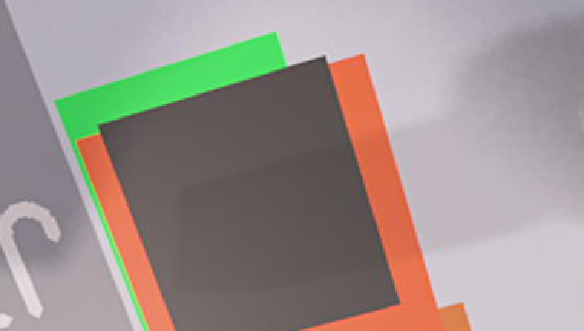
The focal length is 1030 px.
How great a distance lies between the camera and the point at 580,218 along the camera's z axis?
125 mm

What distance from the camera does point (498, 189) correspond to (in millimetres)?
124

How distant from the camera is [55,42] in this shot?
0.122 m

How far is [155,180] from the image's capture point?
0.126m

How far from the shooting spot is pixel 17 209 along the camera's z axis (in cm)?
12.8
